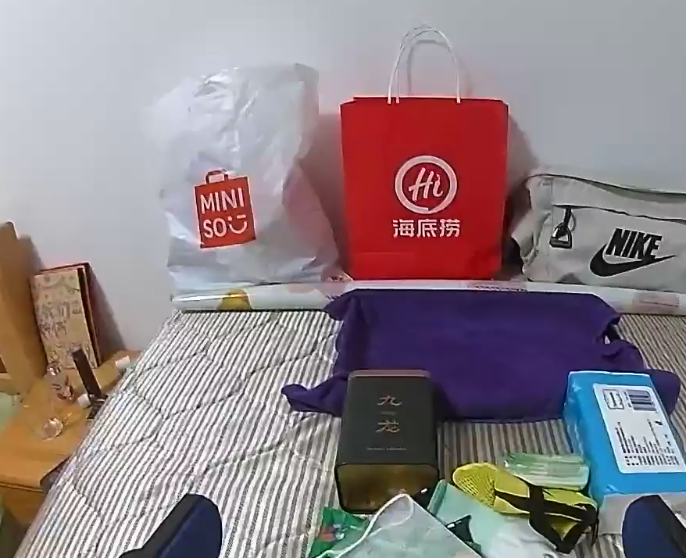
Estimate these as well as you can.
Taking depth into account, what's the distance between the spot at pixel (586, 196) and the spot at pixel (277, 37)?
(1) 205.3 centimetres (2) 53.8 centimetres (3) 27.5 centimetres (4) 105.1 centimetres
2
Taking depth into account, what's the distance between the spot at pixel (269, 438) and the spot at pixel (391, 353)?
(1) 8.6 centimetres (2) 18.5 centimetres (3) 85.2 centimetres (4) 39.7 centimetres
2
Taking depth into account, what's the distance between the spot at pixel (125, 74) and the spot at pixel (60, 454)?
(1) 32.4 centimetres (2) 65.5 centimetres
2
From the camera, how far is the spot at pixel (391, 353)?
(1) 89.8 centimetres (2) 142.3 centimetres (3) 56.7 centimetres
3
